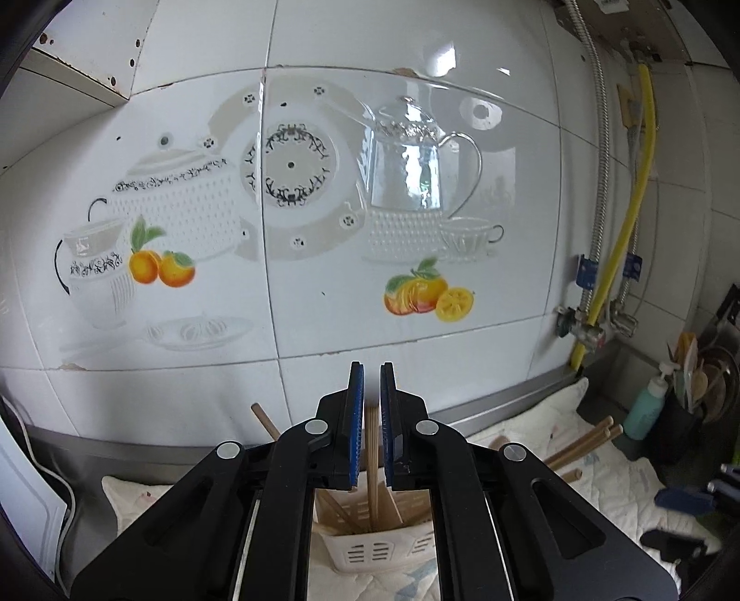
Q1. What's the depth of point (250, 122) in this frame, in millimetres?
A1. Roughly 170 mm

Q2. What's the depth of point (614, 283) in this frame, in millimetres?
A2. Roughly 344 mm

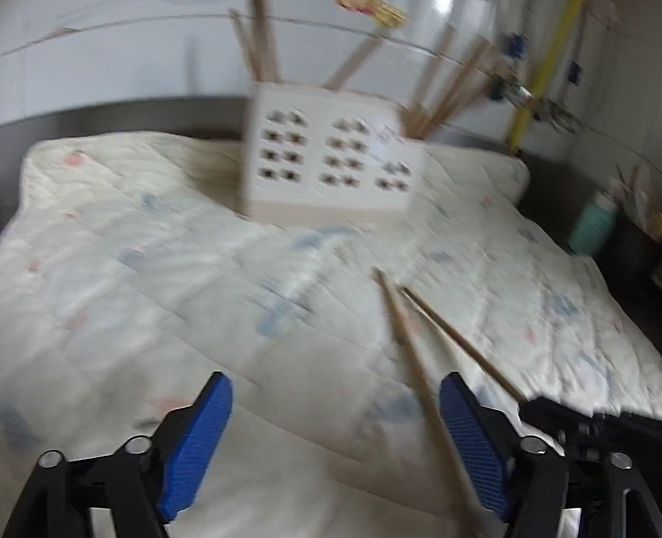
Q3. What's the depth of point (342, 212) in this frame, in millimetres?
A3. Roughly 356 mm

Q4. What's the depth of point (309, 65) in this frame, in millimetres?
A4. Roughly 377 mm

